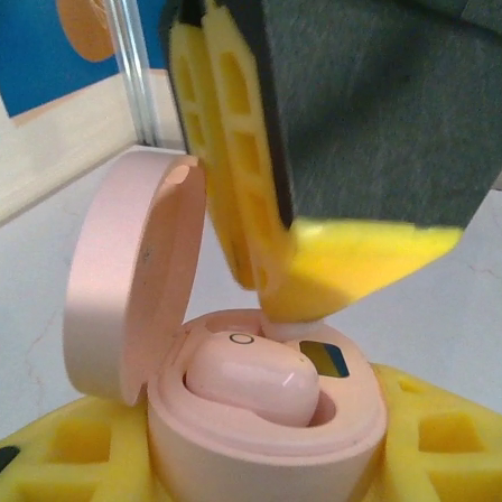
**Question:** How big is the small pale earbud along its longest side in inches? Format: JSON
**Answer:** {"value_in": 0.8}

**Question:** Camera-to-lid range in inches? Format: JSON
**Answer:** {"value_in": 2.1}

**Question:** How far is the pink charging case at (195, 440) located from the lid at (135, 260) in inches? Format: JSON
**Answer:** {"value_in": 1.0}

